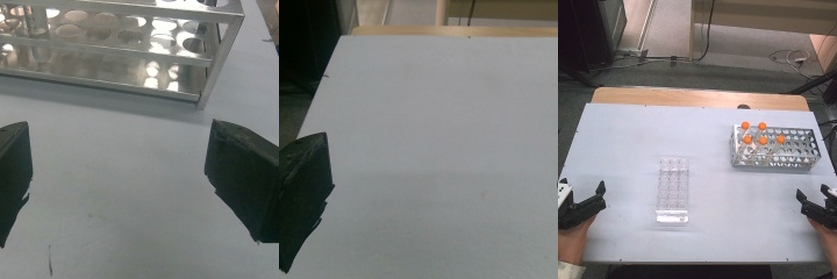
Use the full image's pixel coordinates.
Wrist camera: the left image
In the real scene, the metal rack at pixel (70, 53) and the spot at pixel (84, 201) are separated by 11.4 centimetres, point to point.
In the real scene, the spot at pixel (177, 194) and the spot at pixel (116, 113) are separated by 7.6 centimetres, point to point.
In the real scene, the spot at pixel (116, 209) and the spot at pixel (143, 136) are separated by 5.8 centimetres, point to point.
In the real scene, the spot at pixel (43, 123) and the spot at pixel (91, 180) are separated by 6.0 centimetres, point to point.
